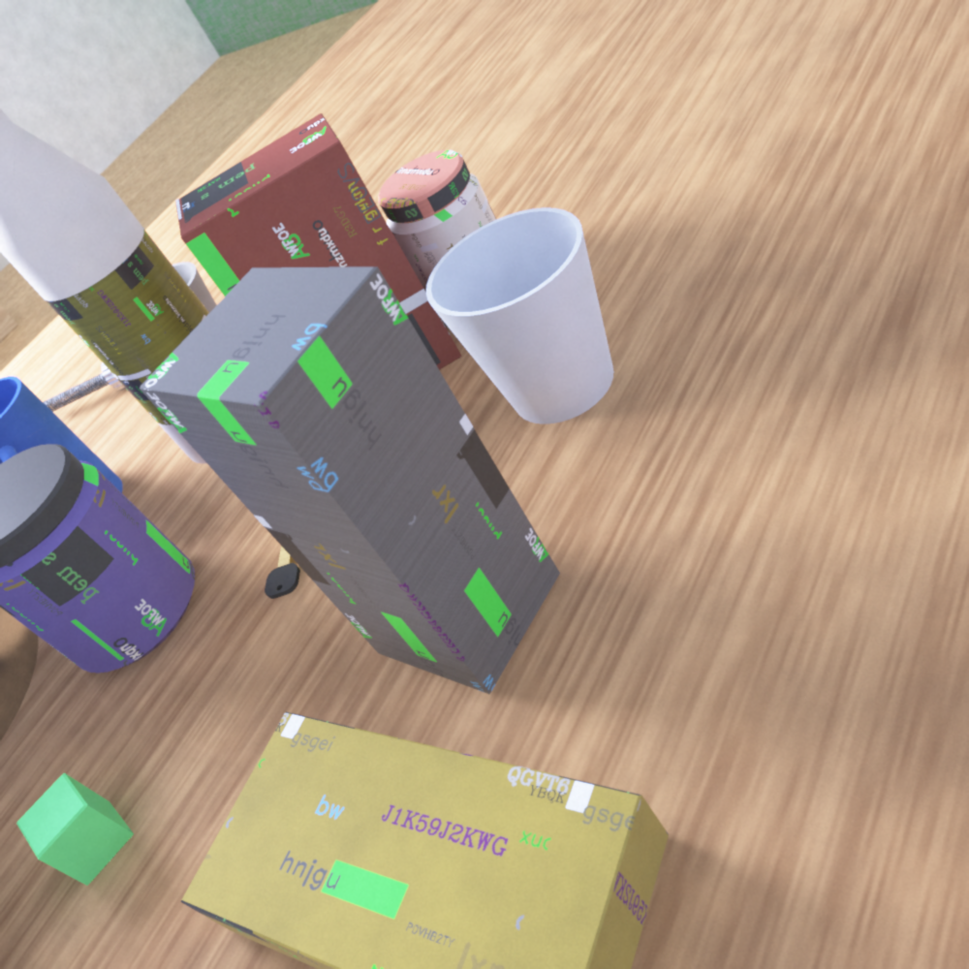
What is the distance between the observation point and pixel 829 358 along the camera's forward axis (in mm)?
469

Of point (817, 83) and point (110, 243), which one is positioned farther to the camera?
point (817, 83)

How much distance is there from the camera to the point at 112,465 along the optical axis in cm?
70.9

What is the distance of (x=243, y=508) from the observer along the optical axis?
0.597m

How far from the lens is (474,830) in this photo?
334mm

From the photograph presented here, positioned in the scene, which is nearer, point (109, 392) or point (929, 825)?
point (929, 825)

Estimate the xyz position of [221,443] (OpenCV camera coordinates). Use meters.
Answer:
(-0.098, -0.015, 0.341)

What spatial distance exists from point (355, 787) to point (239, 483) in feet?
0.429

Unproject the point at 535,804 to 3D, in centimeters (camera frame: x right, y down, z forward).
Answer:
(1.8, 11.6, 33.1)

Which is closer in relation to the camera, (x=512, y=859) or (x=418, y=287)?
(x=512, y=859)

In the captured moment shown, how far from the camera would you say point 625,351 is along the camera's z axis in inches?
21.33

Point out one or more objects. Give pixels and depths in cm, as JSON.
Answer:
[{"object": "key", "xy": [282, 577], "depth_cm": 52.9}, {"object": "box", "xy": [427, 859], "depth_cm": 33.4}]

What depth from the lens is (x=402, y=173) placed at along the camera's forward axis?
23.86 inches

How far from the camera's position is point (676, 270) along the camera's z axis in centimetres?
57.4

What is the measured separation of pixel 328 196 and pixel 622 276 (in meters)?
0.195

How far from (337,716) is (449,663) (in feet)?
0.241

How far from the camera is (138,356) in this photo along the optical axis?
58.4cm

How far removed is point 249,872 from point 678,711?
0.183 metres
